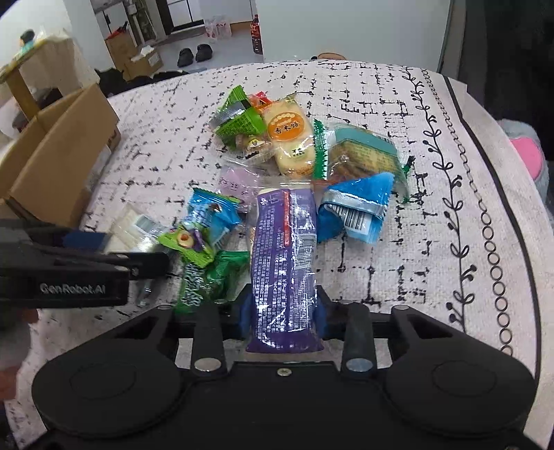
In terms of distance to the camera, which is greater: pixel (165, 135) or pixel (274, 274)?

pixel (165, 135)

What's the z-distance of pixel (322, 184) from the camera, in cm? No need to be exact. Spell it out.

seventeen centimetres

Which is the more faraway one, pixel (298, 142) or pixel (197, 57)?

pixel (197, 57)

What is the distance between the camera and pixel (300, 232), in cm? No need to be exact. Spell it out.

fourteen centimetres

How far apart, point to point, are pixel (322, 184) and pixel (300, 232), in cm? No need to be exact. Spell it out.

five centimetres

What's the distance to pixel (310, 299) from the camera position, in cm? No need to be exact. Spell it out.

twelve centimetres

